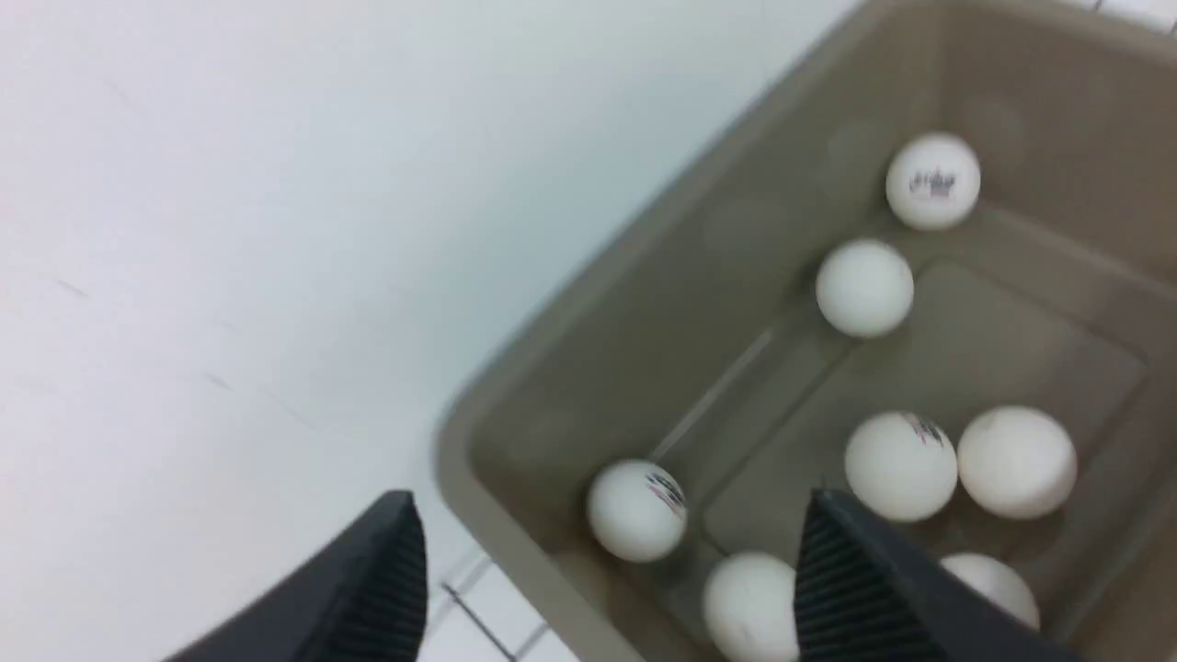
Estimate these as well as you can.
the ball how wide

0.040 m.

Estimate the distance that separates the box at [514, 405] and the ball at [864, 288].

0.156 m.

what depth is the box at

0.309 m.

